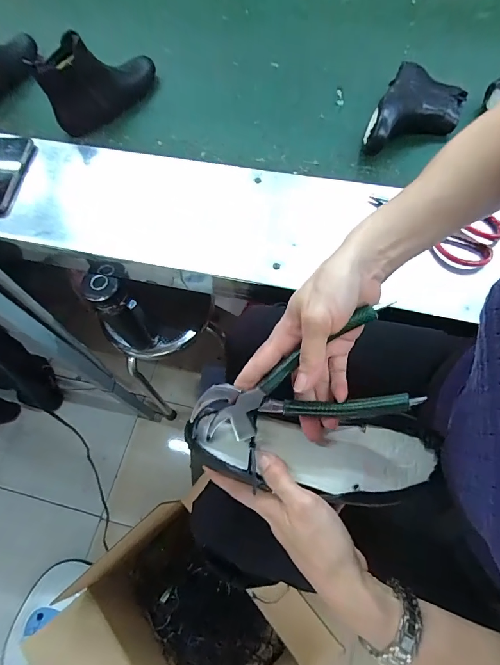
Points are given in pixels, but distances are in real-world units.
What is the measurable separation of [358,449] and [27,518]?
49.20 inches

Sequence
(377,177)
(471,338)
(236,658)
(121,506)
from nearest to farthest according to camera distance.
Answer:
(471,338) → (377,177) → (236,658) → (121,506)

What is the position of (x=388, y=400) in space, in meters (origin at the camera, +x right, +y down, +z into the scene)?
(0.115, 0.057, 0.296)

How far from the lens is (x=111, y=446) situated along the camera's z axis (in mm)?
1228

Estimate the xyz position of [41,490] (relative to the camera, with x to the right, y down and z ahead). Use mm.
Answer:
(-678, 518, 1171)

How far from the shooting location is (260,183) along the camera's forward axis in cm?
64.7

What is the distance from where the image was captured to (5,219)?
61.5cm

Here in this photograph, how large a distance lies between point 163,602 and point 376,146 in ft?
3.966

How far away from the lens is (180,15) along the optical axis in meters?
0.895

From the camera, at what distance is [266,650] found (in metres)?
0.957

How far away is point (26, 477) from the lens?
1179 millimetres

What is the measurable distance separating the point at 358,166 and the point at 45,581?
1360 millimetres

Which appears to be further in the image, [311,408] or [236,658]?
[236,658]

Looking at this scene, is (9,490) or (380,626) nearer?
(380,626)

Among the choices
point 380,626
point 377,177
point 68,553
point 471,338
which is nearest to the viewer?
point 380,626

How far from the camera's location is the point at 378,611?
240 mm

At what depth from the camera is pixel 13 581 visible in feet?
3.451

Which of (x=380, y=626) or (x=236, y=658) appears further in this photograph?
(x=236, y=658)

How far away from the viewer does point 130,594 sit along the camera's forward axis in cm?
95.3

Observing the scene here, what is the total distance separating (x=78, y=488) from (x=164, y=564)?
0.381 m

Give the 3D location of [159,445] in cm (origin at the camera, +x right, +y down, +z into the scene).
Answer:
(-35.6, 44.8, 142.1)

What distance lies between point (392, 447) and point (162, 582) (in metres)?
0.987

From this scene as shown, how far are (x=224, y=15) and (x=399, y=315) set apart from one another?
0.867 m
